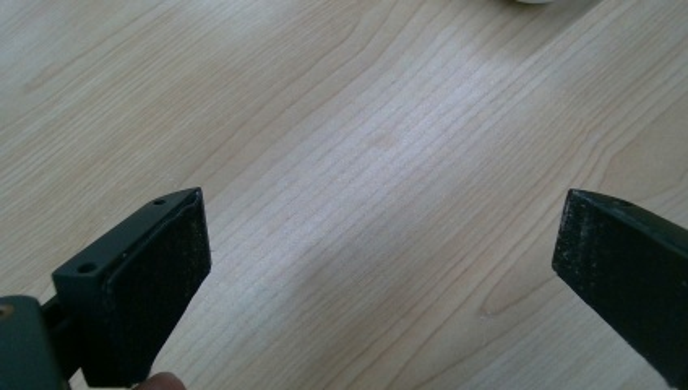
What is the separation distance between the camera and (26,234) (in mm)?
166

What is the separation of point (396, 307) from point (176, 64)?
156 mm

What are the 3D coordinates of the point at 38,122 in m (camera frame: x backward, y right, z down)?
(-0.179, -0.157, -0.037)

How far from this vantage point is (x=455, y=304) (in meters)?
0.134

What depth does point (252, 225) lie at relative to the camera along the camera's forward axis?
152 mm

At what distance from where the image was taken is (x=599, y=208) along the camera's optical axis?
77 mm

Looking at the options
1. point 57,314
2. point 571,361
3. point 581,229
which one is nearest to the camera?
point 57,314

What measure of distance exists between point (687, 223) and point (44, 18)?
316mm

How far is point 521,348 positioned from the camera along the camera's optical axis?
12.8 centimetres

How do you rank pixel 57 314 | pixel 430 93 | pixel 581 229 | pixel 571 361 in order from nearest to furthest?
pixel 57 314 → pixel 581 229 → pixel 571 361 → pixel 430 93

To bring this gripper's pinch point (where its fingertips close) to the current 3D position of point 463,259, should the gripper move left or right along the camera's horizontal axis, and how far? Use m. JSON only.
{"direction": "right", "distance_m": 0.036}

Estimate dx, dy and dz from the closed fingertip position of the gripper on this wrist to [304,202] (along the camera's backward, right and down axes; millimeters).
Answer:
(-39, -27, 1)

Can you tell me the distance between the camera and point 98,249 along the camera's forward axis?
0.063 meters

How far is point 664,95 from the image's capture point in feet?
0.458

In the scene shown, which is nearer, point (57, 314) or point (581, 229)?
point (57, 314)

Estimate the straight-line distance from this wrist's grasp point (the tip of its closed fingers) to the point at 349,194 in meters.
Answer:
0.038

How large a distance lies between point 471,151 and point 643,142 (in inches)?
2.57

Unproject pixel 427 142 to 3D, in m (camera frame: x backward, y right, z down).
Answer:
(-0.149, 0.035, -0.022)

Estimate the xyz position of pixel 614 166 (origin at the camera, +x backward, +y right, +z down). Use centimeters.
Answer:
(-13.6, 10.5, -1.1)

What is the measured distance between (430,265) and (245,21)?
14.5cm

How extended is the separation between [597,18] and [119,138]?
225 mm

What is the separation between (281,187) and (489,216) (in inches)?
3.41

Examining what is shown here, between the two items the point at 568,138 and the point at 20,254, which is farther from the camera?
the point at 20,254

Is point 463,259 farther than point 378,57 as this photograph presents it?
No

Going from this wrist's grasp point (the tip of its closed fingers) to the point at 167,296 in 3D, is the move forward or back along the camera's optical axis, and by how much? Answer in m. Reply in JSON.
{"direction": "back", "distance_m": 0.037}

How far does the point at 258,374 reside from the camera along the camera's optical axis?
5.47 inches

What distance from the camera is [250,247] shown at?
0.492 ft
